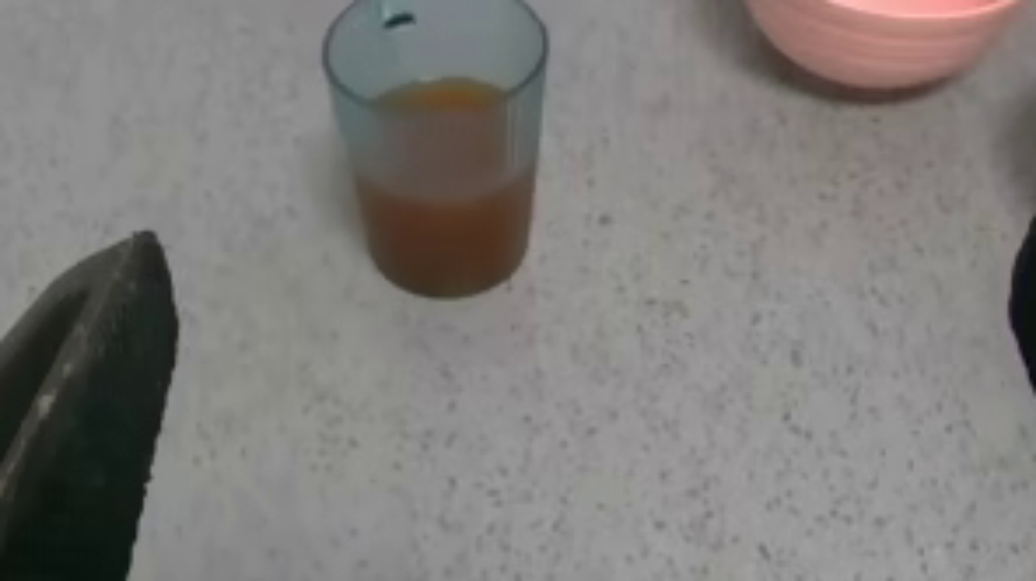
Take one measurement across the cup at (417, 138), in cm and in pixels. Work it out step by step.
Actual span ~ 7.2 cm
Opposite edges: (344, 138), (537, 138)
Span in the image = 537 - 344 = 193 px
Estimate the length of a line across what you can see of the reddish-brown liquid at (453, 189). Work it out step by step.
Actual span ~ 6.9 cm
Opposite edges: (358, 189), (533, 189)
Span in the image = 533 - 358 = 175 px
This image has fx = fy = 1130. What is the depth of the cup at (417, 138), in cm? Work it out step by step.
Depth = focal length * actual span / span in the image = 1130 * 7.2 / 193 = 42.2 cm
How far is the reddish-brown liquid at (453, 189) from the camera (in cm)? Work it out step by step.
Depth = focal length * actual span / span in the image = 1130 * 6.9 / 175 = 44.6 cm
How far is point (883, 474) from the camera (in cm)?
42.7
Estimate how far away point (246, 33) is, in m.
0.606
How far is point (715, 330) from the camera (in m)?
0.472
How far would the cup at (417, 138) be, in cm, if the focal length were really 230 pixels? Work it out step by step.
Depth = focal length * actual span / span in the image = 230 * 7.2 / 193 = 8.6 cm
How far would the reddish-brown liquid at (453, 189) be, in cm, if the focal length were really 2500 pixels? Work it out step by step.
Depth = focal length * actual span / span in the image = 2500 * 6.9 / 175 = 98.6 cm
